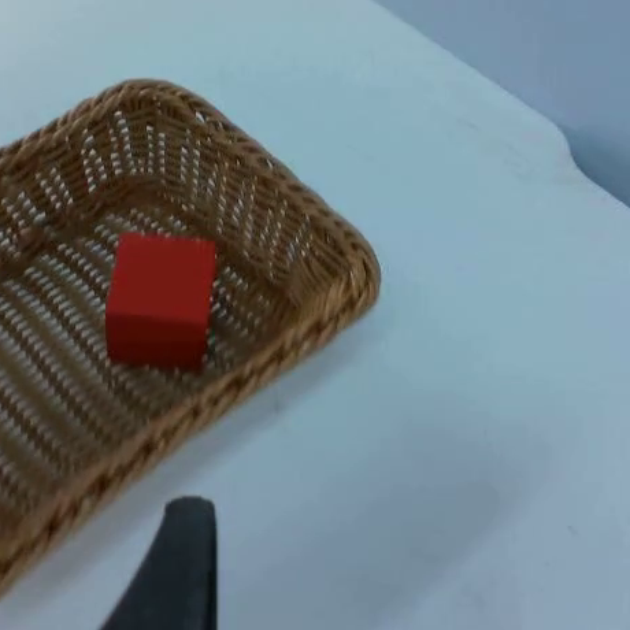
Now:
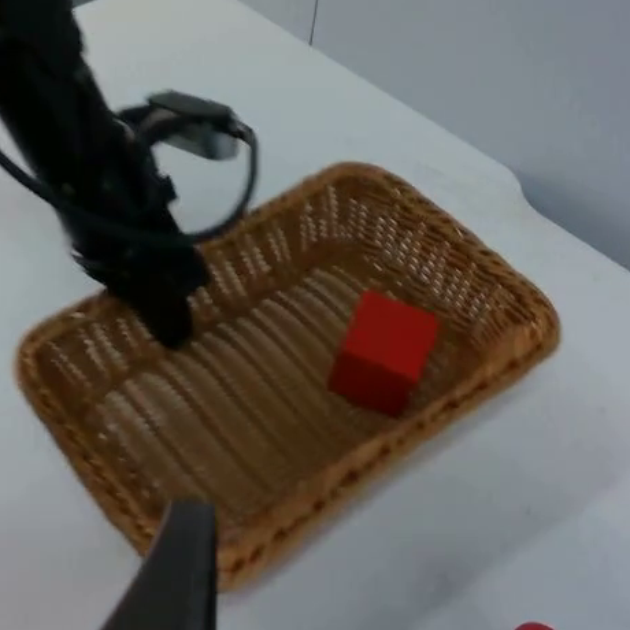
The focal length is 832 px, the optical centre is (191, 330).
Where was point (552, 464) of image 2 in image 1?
[599, 475]
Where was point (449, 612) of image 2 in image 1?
out of view
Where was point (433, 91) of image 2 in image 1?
[475, 33]
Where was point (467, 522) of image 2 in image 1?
[507, 543]
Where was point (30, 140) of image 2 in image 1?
moved
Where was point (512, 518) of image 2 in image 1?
[556, 538]
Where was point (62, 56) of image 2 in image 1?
moved
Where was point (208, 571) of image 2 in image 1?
on the gripper
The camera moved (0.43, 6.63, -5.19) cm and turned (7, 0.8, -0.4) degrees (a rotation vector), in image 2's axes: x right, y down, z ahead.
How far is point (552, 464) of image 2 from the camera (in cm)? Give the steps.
In image 1: (599, 475)
Lens distortion: small
With the camera's turn undone = (599, 475) rotated by (-7, -0.8, 0.4) degrees = (595, 584)
Parallax in y = 584 - 464 = 120 px
Pixels from centre = 584 - 330 = 254 px
Depth = (focal length · move down - pixels from centre · move ahead) / parallax = (832 · 6.63 - 254 · (-5.19)) / 120 = (5516.16 - (-1318.26)) / 120 = 6834.42 / 120 = 57.0 cm
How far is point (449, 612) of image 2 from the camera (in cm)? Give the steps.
In image 1: out of view, so can't triangulate
Depth ≈ 49.9 cm
